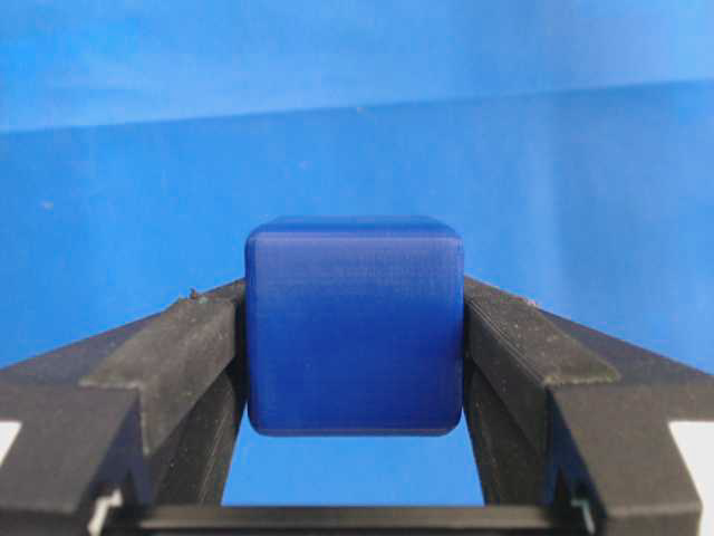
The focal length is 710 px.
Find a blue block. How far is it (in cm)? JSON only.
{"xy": [354, 324], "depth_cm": 12.9}
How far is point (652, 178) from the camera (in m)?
0.36
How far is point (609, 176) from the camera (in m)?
0.36
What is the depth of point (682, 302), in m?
0.37
